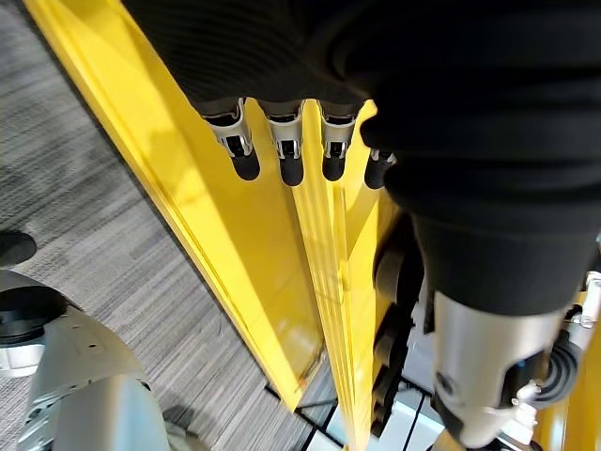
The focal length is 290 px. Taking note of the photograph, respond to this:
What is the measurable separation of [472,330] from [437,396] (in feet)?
0.132

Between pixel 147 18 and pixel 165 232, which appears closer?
pixel 147 18

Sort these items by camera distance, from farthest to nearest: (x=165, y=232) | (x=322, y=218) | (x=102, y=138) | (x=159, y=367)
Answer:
(x=159, y=367)
(x=165, y=232)
(x=102, y=138)
(x=322, y=218)

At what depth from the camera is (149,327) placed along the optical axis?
2.703ft

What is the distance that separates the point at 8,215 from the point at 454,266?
74.0 centimetres

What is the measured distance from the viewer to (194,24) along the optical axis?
65mm

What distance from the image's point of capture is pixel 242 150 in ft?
0.477

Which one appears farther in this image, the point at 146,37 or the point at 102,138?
the point at 102,138

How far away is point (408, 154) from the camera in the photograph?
0.205 ft

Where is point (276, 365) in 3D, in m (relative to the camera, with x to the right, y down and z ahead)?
(-0.107, 0.431, 1.037)

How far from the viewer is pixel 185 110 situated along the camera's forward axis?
53.3cm

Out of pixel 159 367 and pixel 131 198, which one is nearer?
pixel 131 198

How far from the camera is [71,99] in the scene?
0.566 m

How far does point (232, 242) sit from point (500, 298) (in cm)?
68.3

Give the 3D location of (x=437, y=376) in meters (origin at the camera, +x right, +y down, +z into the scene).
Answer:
(0.042, 0.043, 0.095)

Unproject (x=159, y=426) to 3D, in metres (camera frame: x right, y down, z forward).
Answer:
(-0.131, 0.163, 0.262)

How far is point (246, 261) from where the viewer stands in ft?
2.529

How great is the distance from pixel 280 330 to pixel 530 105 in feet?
3.328

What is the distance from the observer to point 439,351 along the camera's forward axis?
0.294 feet

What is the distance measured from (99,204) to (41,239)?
4.81 inches

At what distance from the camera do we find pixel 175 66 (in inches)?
3.15

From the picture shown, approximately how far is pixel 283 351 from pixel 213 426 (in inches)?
17.96

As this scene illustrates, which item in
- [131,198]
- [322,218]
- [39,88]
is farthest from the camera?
[131,198]
